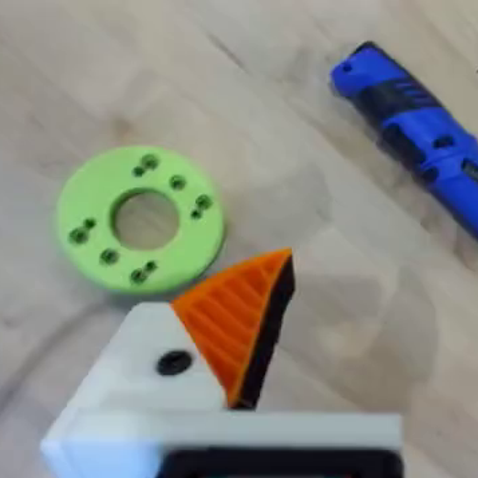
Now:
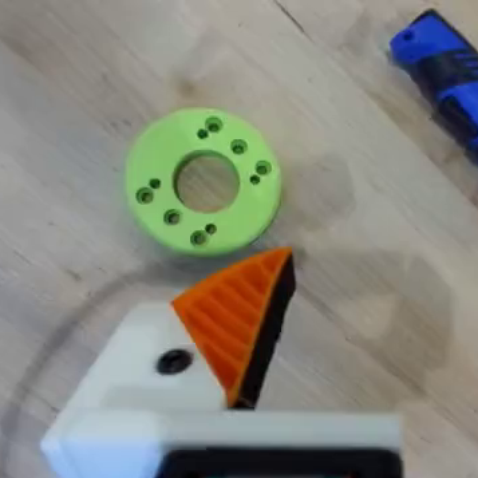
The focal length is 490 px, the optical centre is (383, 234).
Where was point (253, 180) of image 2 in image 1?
[195, 215]
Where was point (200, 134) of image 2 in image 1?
[136, 172]
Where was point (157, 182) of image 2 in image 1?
[92, 222]
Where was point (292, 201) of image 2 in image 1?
[237, 234]
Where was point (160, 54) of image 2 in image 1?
[94, 93]
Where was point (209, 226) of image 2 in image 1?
[149, 264]
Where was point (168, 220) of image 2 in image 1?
[105, 260]
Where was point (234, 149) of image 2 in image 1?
[174, 185]
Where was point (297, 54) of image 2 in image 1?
[238, 88]
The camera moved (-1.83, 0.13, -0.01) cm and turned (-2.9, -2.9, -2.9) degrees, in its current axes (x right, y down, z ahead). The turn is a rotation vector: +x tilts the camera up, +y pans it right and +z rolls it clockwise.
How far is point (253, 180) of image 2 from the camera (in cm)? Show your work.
Same point in image 1: (195, 215)
Lens distortion: small
Without the rotation = (195, 215) rotated by (2.9, 2.9, 2.9) degrees = (224, 182)
Parallax in x = 224 - 253 = -29 px
Pixels from centre = 224 - 383 = -159 px
Depth = (focal length × move right - pixels from centre × move ahead) / parallax = (490 × (-1.83) - (-159) × (-0.01)) / (-29) = (-896.7 - 1.59) / (-29) = -898.29 / (-29) = 31.0 cm
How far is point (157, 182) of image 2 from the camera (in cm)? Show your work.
Same point in image 1: (92, 222)
Lens distortion: small
Without the rotation = (92, 222) rotated by (2.9, 2.9, 2.9) degrees = (125, 184)
Parallax in x = 125 - 157 = -32 px
Pixels from centre = 125 - 383 = -258 px
Depth = (focal length × move right - pixels from centre × move ahead) / parallax = (490 × (-1.83) - (-258) × (-0.01)) / (-32) = (-896.7 - 2.58) / (-32) = -899.28 / (-32) = 28.1 cm
